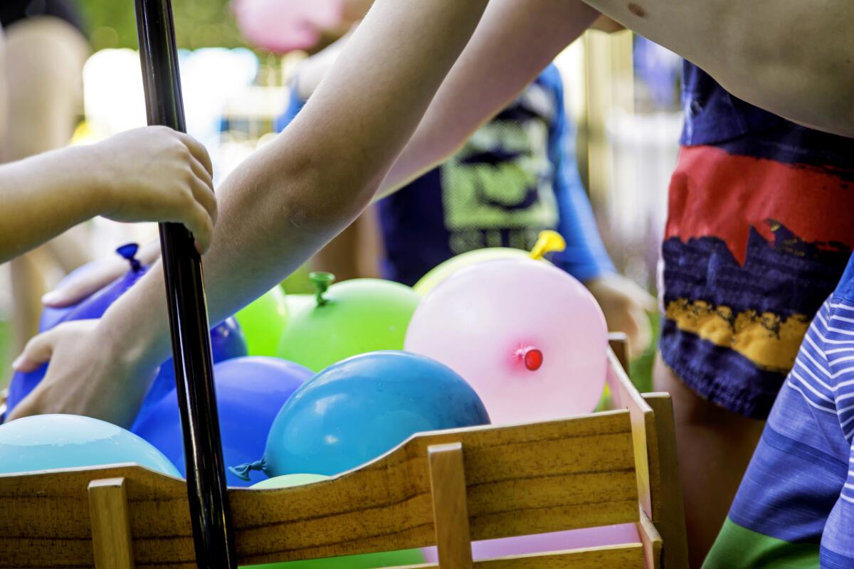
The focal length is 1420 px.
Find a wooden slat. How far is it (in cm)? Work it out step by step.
Pixel: (639, 435)
Edges: (613, 353), (656, 520)
Size in the image = √((656 - 613)² + (520 - 353)²) = 172 px
True size ≈ 7.0 cm
Distance from the camera = focal length × true size / size in the image = 1420 × 7.0 / 172 = 57.8 cm
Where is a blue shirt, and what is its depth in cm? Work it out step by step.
Pixel: (494, 193)
Edges: (381, 225), (576, 171)
Size in the image = √((576 - 381)² + (225 - 171)²) = 202 px
True size ≈ 18.8 cm
Distance from the camera = focal length × true size / size in the image = 1420 × 18.8 / 202 = 132.2 cm
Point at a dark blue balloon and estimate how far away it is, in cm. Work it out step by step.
Pixel: (98, 306)
Edges: (42, 330), (238, 326)
Size in the image = √((238 - 42)² + (330 - 326)²) = 196 px
True size ≈ 10.8 cm
Distance from the camera = focal length × true size / size in the image = 1420 × 10.8 / 196 = 78.2 cm
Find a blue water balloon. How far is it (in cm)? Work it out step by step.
Pixel: (366, 413)
Edges: (238, 471), (465, 380)
Size in the image = √((465 - 238)² + (471 - 380)²) = 245 px
True size ≈ 11.1 cm
Distance from the camera = focal length × true size / size in the image = 1420 × 11.1 / 245 = 64.3 cm
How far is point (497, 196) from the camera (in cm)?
132.4
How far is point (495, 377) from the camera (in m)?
0.73
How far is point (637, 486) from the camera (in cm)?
57.7
